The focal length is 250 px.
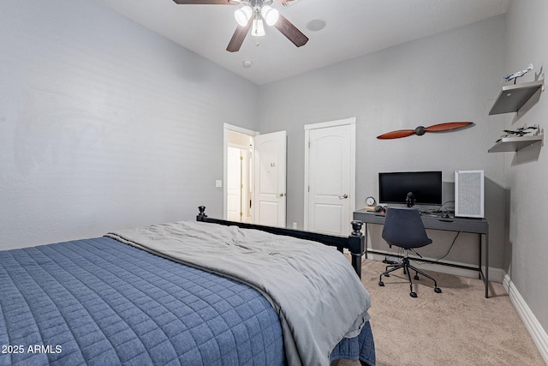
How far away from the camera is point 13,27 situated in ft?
7.06

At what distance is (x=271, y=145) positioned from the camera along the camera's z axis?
4.56 meters

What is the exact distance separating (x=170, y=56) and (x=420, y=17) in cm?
312

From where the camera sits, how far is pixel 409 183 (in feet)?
10.6

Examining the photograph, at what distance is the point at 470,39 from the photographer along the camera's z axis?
2.99 meters

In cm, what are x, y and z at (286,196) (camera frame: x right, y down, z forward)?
(22, 25, 453)

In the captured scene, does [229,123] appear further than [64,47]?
Yes

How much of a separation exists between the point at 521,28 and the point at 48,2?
4.35 metres

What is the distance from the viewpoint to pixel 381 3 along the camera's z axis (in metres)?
2.66

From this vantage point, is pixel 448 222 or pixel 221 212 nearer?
pixel 448 222

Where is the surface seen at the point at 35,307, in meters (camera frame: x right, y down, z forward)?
(-0.77, 0.40, 0.81)

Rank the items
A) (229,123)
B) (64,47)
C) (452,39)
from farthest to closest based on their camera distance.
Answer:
1. (229,123)
2. (452,39)
3. (64,47)

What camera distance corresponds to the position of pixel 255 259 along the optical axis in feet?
4.15

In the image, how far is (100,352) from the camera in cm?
61

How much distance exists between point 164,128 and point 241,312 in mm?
3004

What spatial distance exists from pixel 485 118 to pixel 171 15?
151 inches

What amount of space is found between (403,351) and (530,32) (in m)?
2.70

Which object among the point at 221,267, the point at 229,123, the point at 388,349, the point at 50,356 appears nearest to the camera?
the point at 50,356

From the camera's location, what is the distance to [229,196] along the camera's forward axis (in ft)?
20.7

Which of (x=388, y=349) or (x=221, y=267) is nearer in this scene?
(x=221, y=267)

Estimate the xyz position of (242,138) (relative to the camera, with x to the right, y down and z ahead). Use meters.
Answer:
(-0.75, -1.07, 6.01)

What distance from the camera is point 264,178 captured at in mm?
4719

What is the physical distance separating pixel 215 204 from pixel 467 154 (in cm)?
346
